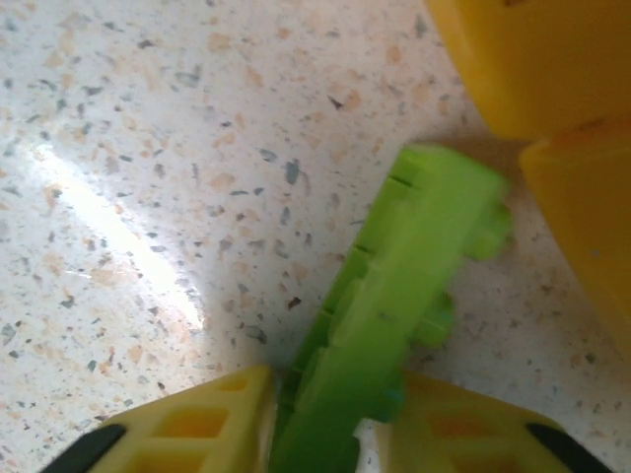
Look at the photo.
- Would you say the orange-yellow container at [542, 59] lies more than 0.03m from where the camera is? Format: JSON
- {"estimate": true}
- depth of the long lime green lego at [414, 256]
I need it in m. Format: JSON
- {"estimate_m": 0.053}
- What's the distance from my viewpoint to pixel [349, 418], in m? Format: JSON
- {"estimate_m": 0.062}
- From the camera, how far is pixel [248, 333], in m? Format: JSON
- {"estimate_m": 0.091}
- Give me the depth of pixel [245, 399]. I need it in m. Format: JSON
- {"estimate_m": 0.072}
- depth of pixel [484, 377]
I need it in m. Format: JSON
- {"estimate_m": 0.092}
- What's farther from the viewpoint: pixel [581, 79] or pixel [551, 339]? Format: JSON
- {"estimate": "pixel [551, 339]"}
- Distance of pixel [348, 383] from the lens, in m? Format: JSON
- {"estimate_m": 0.060}
